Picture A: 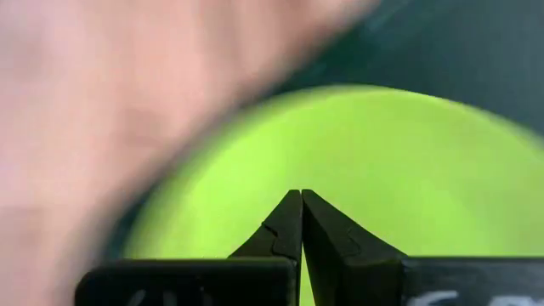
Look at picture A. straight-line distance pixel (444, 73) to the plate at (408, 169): 72 mm
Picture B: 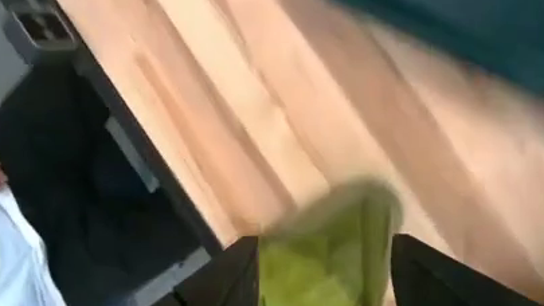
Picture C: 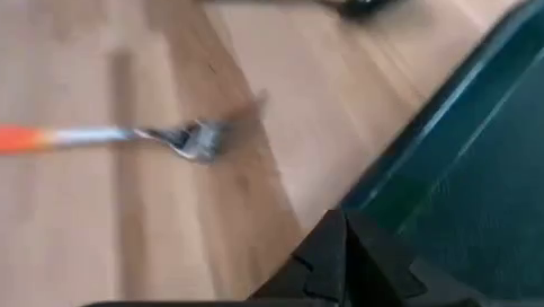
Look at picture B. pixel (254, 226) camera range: 402 mm
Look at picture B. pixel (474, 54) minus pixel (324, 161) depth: -79 mm
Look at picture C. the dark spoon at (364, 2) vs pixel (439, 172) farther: the dark spoon at (364, 2)
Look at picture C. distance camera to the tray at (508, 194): 144 mm
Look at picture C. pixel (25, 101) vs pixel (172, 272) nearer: pixel (172, 272)
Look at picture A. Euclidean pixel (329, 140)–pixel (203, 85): 110 mm
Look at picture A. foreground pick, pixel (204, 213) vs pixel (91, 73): pixel (204, 213)
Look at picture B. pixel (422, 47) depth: 302 mm
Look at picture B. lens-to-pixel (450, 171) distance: 310 mm
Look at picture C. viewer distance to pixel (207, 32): 265 mm
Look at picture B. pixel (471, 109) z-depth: 295 mm
